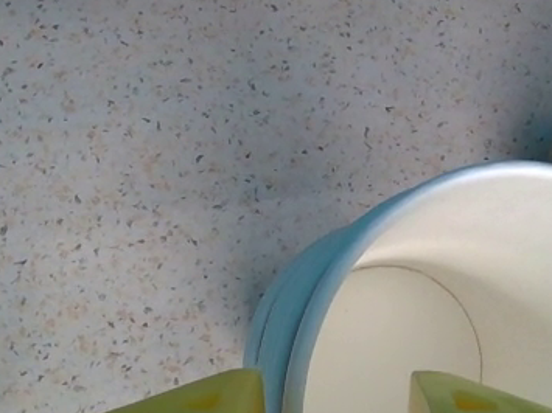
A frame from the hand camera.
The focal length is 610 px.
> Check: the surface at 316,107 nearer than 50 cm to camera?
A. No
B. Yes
B.
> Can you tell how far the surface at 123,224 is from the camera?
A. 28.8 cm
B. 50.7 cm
A.
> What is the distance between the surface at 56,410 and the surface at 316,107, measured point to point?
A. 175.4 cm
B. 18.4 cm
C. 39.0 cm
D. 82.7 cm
B.
